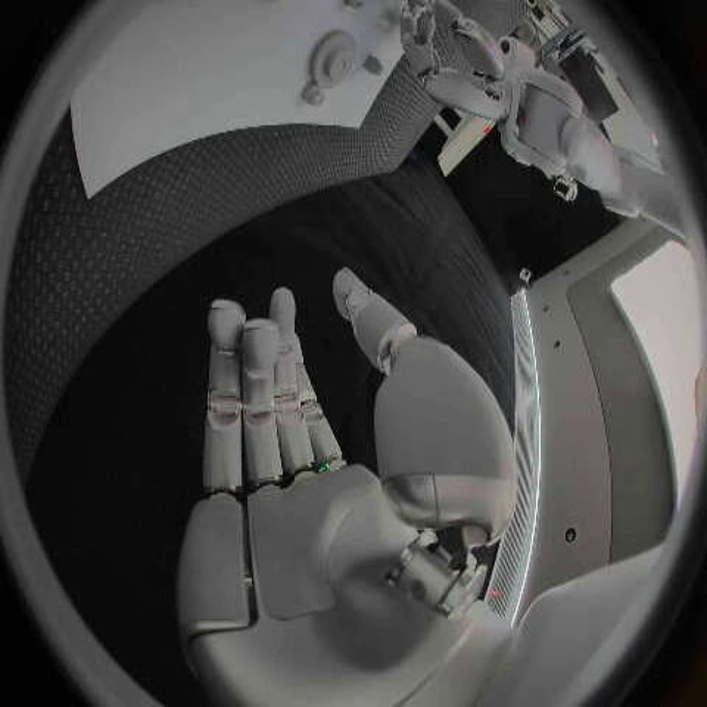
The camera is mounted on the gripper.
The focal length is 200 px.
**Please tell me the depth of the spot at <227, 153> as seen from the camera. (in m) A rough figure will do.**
Approximately 0.14 m.

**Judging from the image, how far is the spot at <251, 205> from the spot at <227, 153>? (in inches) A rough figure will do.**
The distance is about 4 in.

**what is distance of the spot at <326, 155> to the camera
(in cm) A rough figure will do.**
28 cm, roughly.

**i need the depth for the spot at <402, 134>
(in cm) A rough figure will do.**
About 41 cm from the camera.

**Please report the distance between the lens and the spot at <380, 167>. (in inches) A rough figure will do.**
Maybe 20 in.

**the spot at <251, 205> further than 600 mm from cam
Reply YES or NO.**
NO

